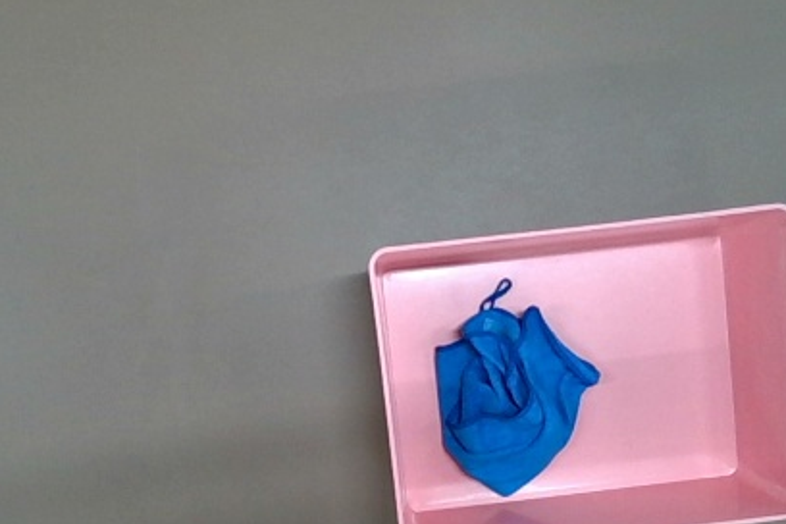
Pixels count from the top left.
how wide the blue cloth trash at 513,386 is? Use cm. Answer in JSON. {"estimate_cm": 13.3}
